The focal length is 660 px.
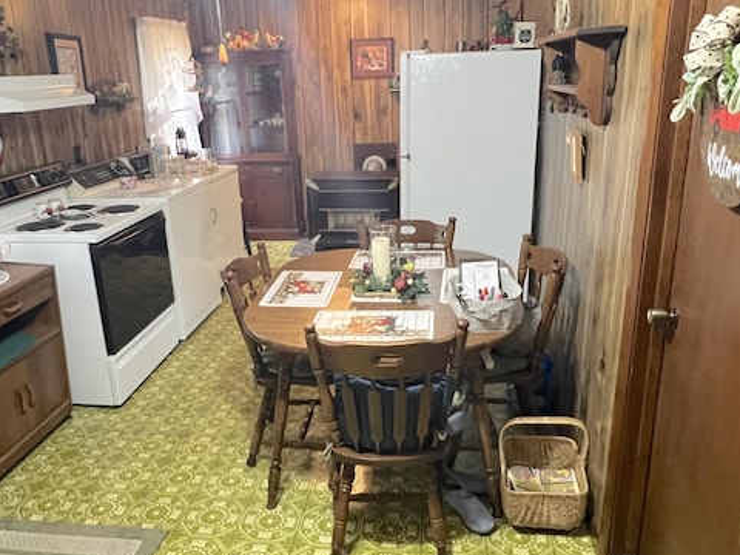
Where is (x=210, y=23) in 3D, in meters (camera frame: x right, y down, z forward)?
(-1.50, -2.38, 6.21)

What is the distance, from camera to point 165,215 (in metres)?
3.84

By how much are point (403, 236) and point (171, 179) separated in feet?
6.51

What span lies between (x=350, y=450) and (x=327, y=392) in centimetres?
22

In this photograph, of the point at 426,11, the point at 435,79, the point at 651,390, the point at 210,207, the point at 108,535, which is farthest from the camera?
the point at 426,11

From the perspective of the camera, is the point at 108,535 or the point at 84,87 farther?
the point at 84,87

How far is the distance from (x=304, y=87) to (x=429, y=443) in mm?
4696

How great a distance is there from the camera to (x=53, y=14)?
3931 millimetres

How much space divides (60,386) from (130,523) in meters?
1.01

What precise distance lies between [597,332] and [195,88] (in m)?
3.75

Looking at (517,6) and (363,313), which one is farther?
(517,6)

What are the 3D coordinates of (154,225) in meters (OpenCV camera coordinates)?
(-1.20, -0.29, 3.69)

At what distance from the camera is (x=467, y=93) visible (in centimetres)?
372

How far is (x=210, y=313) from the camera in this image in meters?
4.58

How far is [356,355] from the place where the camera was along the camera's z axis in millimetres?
1914

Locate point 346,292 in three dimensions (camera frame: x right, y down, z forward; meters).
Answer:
(-0.10, 0.06, 2.64)

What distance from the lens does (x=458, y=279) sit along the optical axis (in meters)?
2.58

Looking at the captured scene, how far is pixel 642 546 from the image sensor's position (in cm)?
206

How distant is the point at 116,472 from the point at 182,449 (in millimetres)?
291

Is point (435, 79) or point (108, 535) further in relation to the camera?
point (435, 79)

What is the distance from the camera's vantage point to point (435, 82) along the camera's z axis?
3712 millimetres

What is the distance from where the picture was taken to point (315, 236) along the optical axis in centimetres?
583

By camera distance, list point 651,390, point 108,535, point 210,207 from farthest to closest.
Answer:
point 210,207, point 108,535, point 651,390
